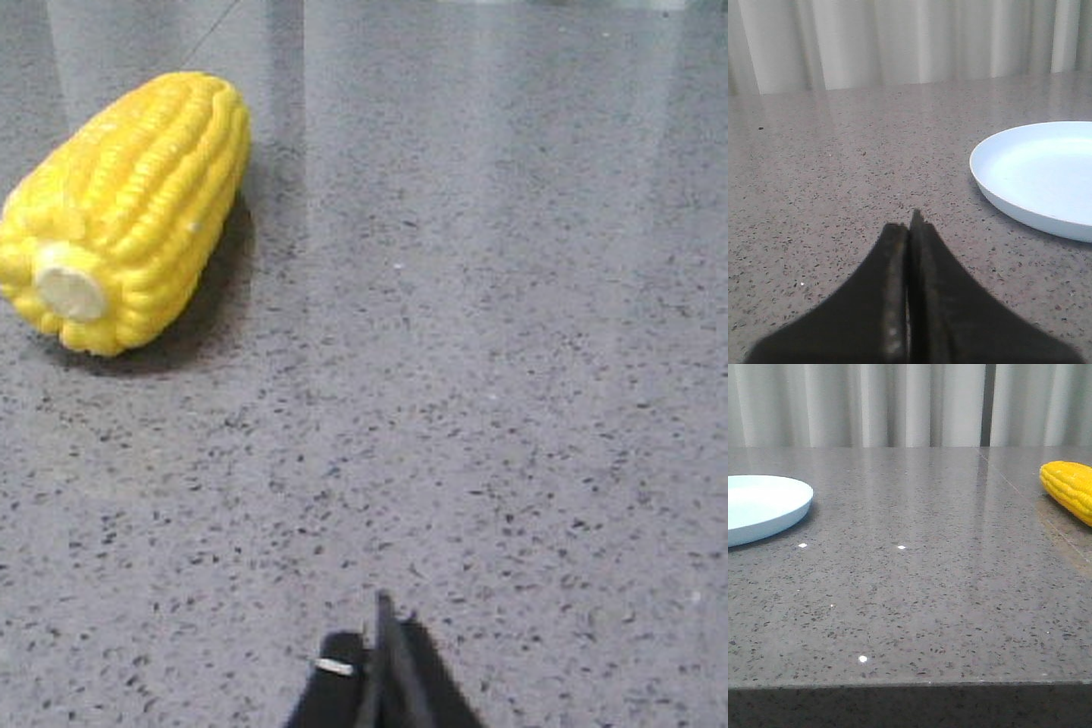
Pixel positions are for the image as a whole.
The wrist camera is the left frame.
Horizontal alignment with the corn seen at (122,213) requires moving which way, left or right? left
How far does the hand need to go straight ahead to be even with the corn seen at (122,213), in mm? 145 millimeters
